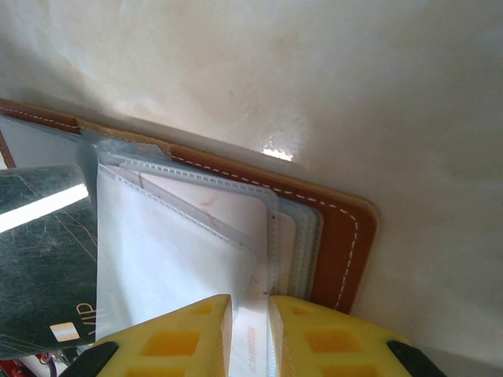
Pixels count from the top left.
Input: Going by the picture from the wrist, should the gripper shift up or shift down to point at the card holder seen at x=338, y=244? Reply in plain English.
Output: For the jaws to point directly at the card holder seen at x=338, y=244, the camera frame direction is up.
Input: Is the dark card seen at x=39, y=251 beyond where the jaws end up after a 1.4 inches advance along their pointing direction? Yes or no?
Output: no
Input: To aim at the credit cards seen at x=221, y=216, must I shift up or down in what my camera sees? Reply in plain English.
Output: In my own camera frame, to point at the credit cards seen at x=221, y=216 I have to go up.
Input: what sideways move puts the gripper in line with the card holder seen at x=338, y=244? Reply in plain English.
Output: Lining my fingers up with the card holder seen at x=338, y=244 takes a sideways move of 0.8 inches right.
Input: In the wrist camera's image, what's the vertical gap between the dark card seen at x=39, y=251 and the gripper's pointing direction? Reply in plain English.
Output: The tool-frame vertical offset from the gripper line to the dark card seen at x=39, y=251 comes out to 0.4 inches up.
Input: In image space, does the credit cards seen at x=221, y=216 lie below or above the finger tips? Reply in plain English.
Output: The credit cards seen at x=221, y=216 appears above the finger tips in the picture.
